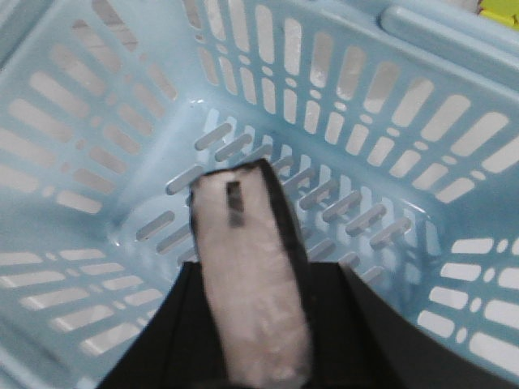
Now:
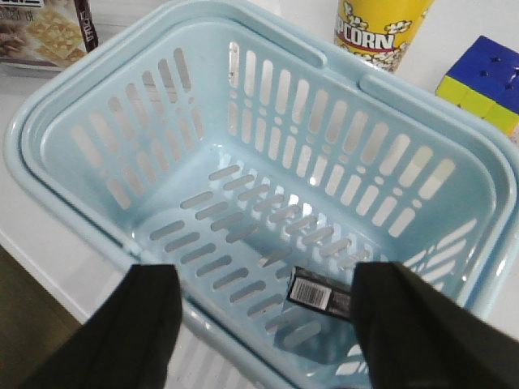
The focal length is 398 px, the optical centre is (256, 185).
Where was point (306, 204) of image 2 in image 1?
[322, 166]
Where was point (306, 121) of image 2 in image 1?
[305, 71]
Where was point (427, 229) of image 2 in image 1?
[494, 207]
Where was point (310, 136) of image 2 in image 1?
[316, 90]
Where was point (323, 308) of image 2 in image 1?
hidden
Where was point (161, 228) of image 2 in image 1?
[148, 223]
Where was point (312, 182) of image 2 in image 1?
[327, 140]
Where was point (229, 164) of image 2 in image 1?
[217, 124]
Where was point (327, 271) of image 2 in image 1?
[357, 254]
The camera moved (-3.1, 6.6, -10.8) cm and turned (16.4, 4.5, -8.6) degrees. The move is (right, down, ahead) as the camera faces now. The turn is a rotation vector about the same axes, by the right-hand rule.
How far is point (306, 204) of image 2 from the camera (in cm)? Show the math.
In image 1: (322, 166)
Lens distortion: small
With the camera's turn undone = (322, 166) rotated by (-16.4, -4.5, 8.6) degrees = (285, 289)
Disparity in y = 289 − 204 = 85 px
Pixels from centre = 289 − 185 = 104 px
Depth = (focal length × move down − pixels from centre × move ahead) ÷ disparity = (398 × 6.6 − 104 × (-10.8)) ÷ 85 = (2626.8 − (-1123.2)) ÷ 85 = 3750 ÷ 85 = 44.1 cm
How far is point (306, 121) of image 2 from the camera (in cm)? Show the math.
In image 1: (305, 71)
Lens distortion: small
With the camera's turn undone = (305, 71) rotated by (-16.4, -4.5, 8.6) degrees = (280, 194)
Disparity in y = 194 − 121 = 73 px
Pixels from centre = 194 − 185 = 9 px
Depth = (focal length × move down − pixels from centre × move ahead) ÷ disparity = (398 × 6.6 − 9 × (-10.8)) ÷ 73 = (2626.8 − (-97.2)) ÷ 73 = 2724 ÷ 73 = 37.3 cm
